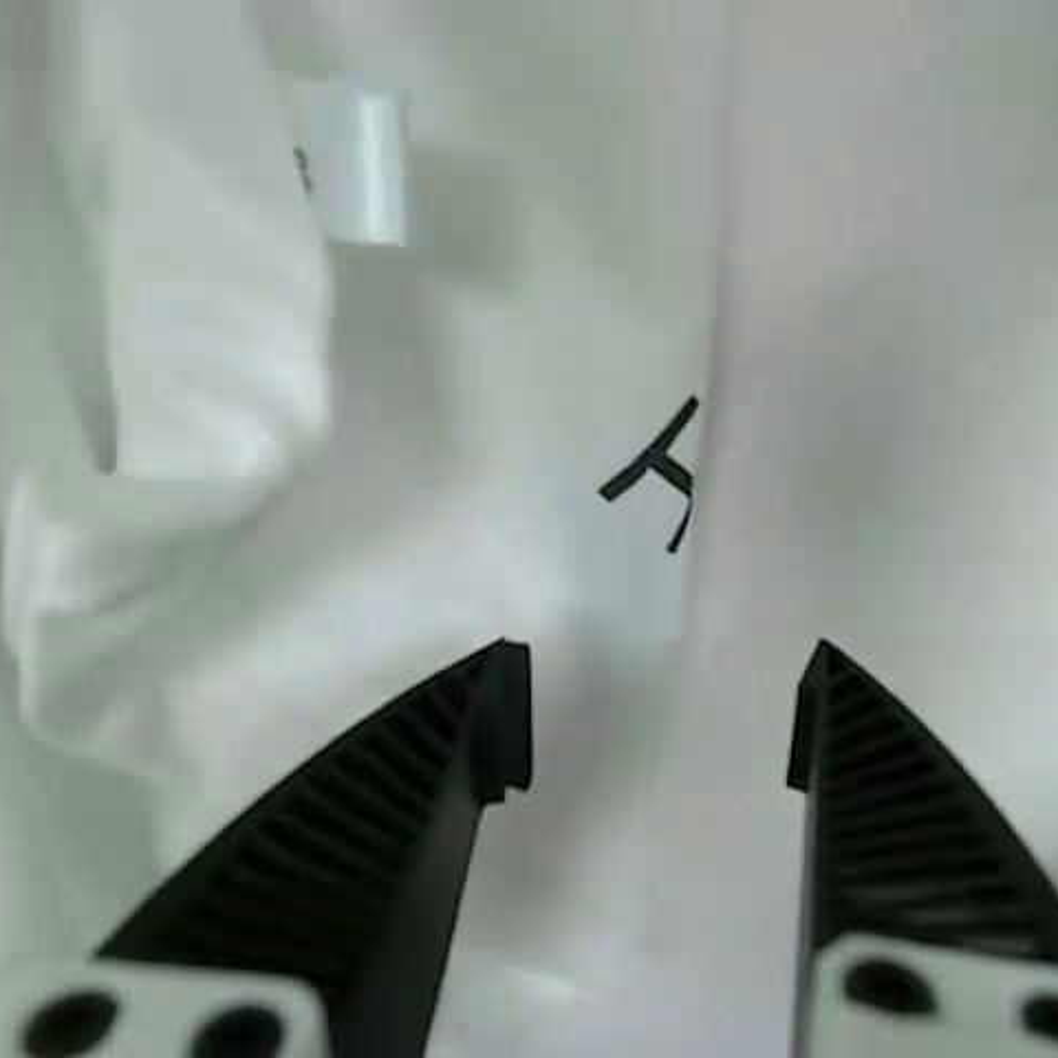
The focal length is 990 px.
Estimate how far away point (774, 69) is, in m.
0.129
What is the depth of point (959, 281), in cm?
14.8
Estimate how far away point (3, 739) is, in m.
0.154
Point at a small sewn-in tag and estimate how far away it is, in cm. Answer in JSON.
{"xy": [358, 162], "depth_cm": 12.4}
